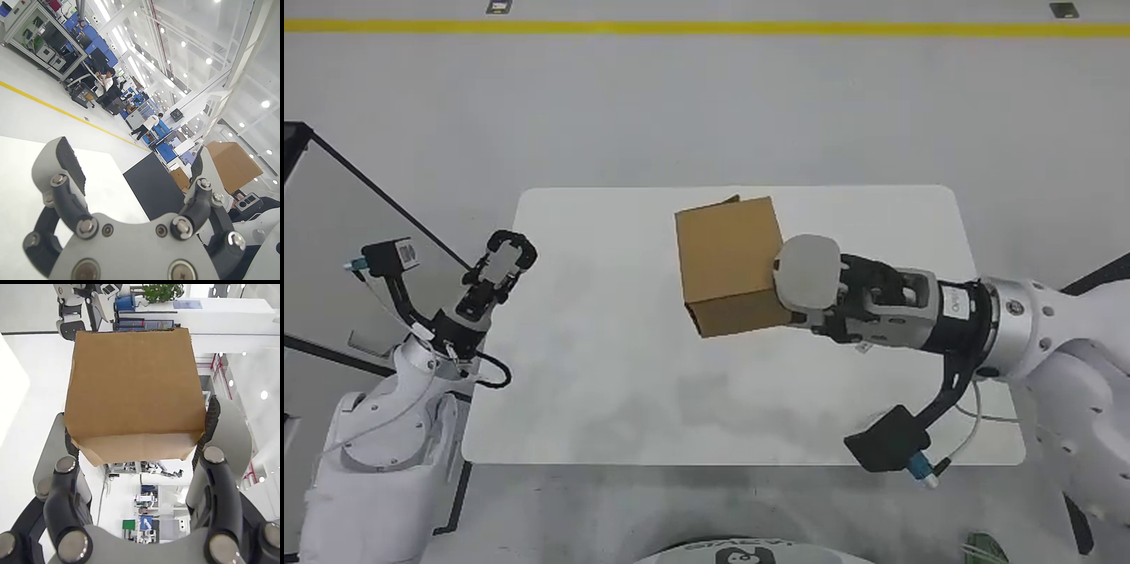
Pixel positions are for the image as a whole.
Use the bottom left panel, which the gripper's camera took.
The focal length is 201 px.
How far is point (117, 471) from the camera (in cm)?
469.0
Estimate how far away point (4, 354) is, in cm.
68.6
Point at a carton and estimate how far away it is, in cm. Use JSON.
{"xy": [133, 388], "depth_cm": 11.3}
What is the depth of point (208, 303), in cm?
477.8
